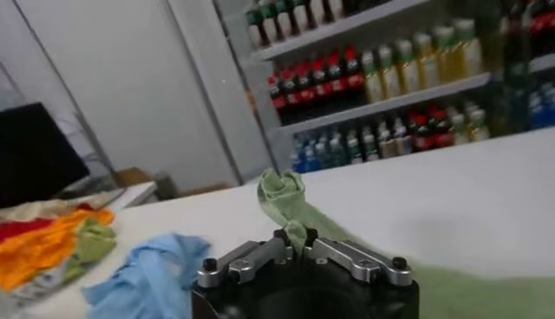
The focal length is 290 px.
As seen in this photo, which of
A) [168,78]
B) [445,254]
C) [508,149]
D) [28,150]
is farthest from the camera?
[168,78]

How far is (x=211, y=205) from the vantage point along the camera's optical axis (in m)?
0.700

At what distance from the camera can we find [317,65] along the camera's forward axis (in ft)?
4.092

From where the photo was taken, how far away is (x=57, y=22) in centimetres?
211.9

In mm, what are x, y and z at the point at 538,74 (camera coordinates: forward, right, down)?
(1207, 1110, -378)

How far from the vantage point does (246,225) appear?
1.842 ft

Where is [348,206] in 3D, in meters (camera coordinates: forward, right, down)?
(0.501, 0.123, 0.074)

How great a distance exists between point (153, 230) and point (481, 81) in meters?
1.233

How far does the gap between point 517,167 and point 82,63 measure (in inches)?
107.35

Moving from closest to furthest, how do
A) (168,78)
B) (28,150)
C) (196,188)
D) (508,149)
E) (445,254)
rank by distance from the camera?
(445,254) → (508,149) → (28,150) → (168,78) → (196,188)

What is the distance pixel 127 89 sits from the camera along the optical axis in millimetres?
2235

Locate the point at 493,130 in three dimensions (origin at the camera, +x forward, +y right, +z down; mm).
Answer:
(1141, 870, -135)

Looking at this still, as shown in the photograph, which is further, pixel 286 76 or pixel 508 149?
pixel 286 76

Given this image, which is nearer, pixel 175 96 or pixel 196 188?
pixel 175 96

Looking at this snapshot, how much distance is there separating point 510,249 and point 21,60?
3.268 m

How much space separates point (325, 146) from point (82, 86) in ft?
6.996

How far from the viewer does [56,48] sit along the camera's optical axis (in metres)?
2.221

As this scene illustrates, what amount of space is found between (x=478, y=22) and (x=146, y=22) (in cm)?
193.5

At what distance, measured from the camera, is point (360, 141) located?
1.381 meters

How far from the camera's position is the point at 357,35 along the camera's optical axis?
1394 mm

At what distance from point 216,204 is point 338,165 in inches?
32.42

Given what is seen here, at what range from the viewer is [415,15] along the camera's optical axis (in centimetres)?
130.0

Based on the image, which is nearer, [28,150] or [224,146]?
[28,150]
